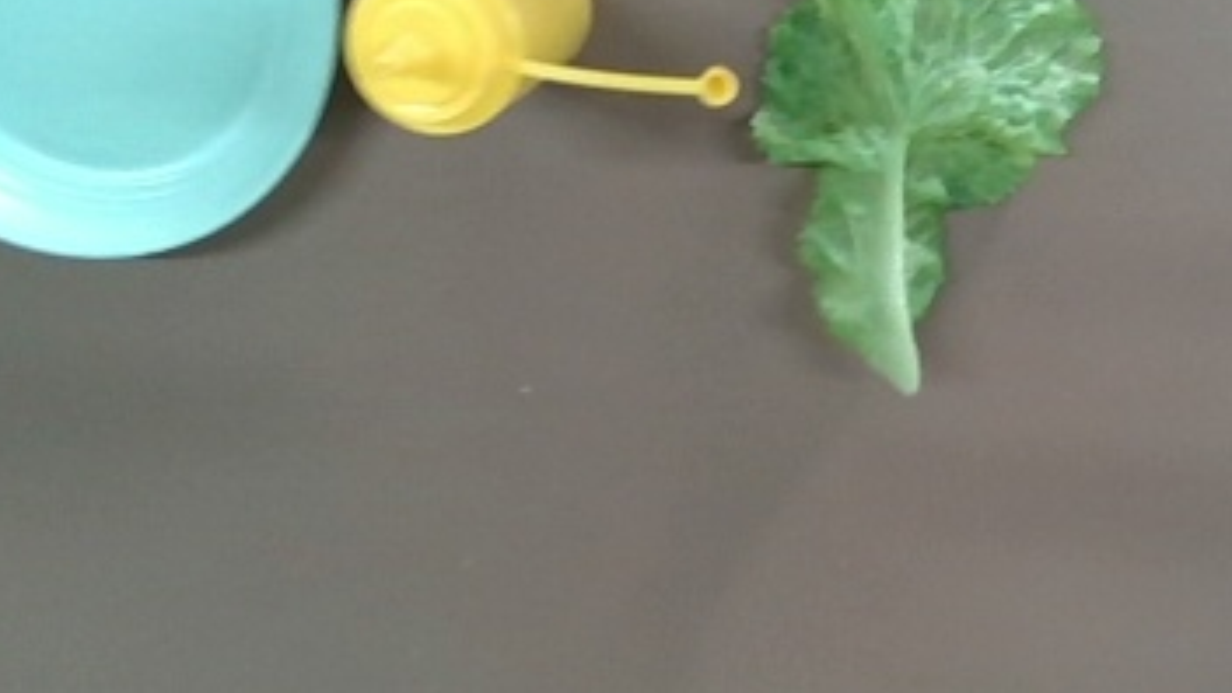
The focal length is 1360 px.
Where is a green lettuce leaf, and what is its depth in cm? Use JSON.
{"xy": [932, 64], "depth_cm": 48.2}
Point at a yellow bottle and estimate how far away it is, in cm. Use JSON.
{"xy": [449, 29], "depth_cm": 35.1}
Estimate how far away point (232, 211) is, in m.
0.495
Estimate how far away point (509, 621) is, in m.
0.576
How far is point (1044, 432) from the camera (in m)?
0.545
